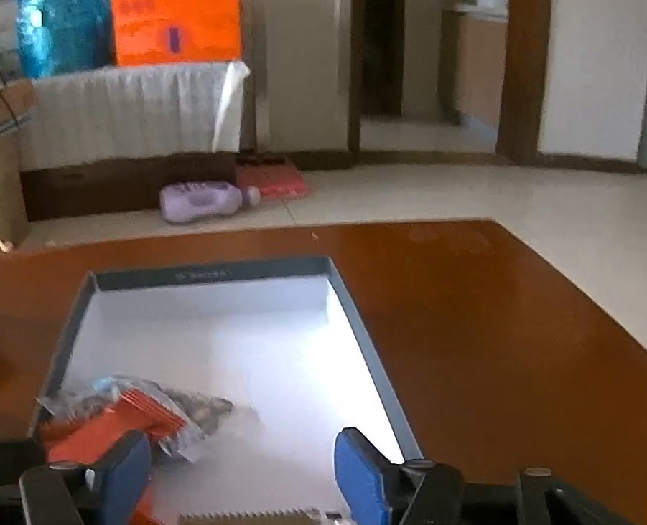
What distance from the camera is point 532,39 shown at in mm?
2486

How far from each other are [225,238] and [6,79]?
158.8 cm

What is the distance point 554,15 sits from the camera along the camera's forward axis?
2.410 meters

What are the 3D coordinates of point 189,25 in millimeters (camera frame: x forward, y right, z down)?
(1602, -412, -787)

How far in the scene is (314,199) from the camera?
202.0 centimetres

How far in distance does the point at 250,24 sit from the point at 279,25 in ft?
0.392

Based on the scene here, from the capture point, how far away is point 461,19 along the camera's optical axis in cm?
330.4

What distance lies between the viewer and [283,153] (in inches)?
91.47

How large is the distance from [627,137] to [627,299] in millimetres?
1832

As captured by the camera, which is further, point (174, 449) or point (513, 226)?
point (513, 226)

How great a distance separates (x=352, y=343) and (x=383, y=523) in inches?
9.51

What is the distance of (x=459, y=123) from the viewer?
3556 mm

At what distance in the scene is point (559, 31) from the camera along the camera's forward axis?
2.457 metres

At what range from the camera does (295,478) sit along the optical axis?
0.258m

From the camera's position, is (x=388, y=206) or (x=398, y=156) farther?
(x=398, y=156)

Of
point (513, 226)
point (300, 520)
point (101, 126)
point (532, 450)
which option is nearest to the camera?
point (300, 520)

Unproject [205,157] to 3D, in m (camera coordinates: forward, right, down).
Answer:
(1.820, -0.401, -0.371)

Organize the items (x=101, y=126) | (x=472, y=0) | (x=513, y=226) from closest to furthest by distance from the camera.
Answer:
(x=101, y=126)
(x=513, y=226)
(x=472, y=0)

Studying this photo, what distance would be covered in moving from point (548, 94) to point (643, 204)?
2.492 ft

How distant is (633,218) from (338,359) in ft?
7.959

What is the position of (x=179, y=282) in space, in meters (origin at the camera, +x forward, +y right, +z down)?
(0.379, -0.104, 0.014)

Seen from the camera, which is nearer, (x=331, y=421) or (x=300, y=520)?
(x=300, y=520)

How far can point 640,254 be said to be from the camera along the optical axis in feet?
6.178
